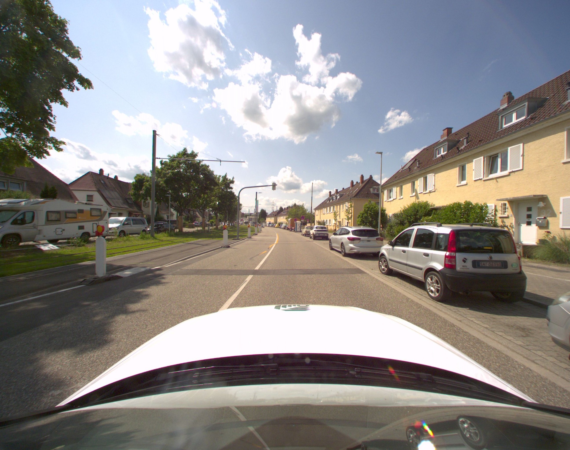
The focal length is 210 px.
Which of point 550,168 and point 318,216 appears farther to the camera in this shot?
point 318,216

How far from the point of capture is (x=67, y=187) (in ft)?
95.8

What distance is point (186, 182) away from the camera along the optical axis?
30.7 metres

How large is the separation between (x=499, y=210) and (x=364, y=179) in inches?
1189

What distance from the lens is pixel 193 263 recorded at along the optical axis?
8.56 m

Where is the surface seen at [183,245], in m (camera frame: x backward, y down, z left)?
(-15.62, 1.58, 7.74)

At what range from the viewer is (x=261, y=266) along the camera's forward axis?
7984mm

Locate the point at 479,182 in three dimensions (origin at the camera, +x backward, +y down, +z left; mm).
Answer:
(-13178, -2518, -11773)

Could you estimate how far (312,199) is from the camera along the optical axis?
4822 cm

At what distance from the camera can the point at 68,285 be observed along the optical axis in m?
5.46

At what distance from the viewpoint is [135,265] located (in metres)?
8.14

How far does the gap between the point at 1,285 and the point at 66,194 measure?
32.7m

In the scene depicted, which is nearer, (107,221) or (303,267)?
(303,267)

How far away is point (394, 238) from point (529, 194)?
30.0ft

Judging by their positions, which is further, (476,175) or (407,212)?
(407,212)

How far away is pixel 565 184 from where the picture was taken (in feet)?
29.8

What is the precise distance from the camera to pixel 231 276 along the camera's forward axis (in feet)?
21.2

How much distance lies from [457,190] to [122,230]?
27405 mm

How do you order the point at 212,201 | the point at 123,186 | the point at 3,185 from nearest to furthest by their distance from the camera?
the point at 3,185 < the point at 212,201 < the point at 123,186

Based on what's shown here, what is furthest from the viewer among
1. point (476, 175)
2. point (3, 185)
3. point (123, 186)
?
point (123, 186)

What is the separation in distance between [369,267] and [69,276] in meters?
9.38

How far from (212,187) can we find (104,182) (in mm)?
20753

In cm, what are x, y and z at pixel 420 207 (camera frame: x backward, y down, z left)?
(-1653, -125, -1018)
